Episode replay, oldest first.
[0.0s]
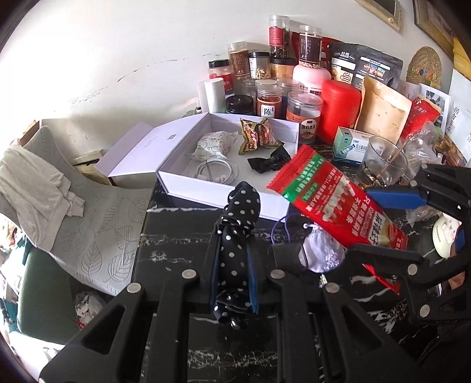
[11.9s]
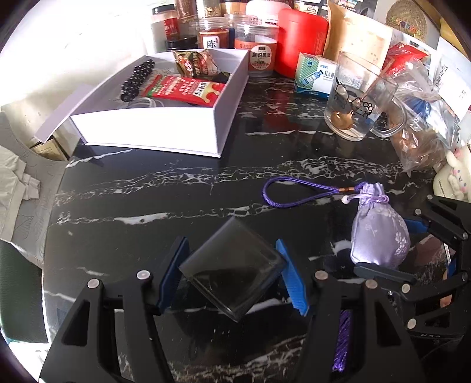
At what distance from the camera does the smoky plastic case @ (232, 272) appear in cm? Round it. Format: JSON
{"result_cm": 9}
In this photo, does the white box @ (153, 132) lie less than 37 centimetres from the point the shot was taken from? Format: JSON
{"result": true}
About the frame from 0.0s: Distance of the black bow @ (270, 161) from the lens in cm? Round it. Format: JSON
{"result_cm": 37}
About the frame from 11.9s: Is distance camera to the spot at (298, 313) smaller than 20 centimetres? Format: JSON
{"result": true}
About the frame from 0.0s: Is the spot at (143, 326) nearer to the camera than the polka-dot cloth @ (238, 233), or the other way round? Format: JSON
{"result": "spot at (143, 326)"}
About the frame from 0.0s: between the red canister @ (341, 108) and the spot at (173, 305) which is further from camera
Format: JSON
{"result": "red canister @ (341, 108)"}
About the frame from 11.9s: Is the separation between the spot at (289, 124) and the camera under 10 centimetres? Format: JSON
{"result": false}
